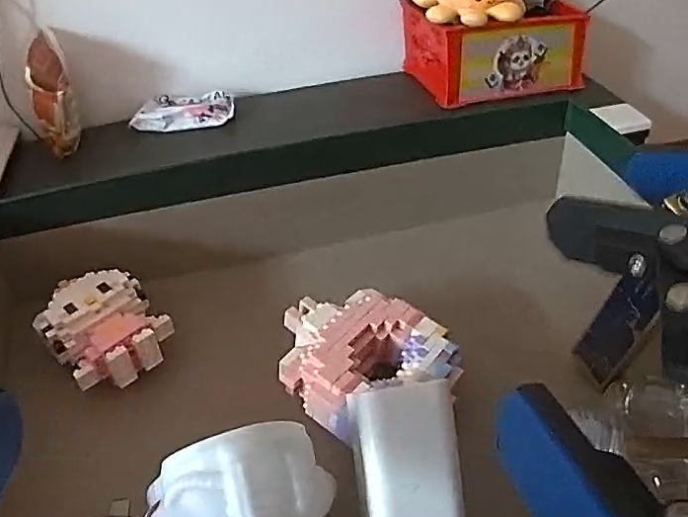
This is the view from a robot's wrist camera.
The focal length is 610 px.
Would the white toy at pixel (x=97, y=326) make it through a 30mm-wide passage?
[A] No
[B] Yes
[A] No

